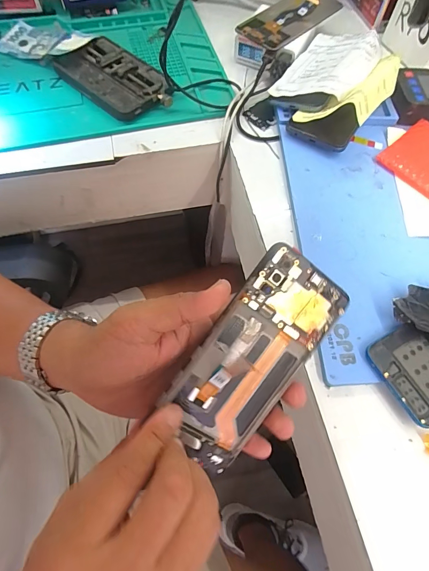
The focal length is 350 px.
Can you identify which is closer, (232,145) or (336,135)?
(336,135)

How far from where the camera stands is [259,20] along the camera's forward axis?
45.7 centimetres

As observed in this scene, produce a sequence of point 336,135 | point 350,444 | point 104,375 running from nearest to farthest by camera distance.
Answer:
point 104,375, point 350,444, point 336,135

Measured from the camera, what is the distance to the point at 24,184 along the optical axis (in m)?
0.408

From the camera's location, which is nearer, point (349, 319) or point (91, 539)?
point (91, 539)

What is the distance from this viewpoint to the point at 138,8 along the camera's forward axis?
0.525 metres

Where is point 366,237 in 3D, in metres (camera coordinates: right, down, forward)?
(0.159, -0.050, 0.357)

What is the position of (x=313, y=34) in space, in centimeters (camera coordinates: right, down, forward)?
(13.6, -34.3, 46.0)

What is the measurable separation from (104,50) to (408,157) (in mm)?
410

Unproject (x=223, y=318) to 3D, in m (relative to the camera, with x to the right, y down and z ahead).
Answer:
(0.006, 0.022, 0.228)

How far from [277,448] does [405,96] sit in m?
0.854

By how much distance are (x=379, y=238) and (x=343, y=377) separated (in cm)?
15.5

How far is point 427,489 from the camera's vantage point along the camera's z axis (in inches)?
10.60

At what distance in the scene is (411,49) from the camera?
0.468 meters

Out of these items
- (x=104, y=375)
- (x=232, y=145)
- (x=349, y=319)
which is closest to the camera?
(x=104, y=375)

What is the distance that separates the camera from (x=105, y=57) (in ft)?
1.445

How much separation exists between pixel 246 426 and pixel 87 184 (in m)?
0.339

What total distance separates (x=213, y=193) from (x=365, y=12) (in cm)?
39.0

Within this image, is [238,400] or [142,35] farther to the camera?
[142,35]

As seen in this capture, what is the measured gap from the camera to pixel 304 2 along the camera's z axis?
0.458m

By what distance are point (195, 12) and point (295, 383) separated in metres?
0.588

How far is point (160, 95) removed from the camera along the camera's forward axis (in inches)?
16.43

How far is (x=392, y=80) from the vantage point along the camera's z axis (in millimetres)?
397
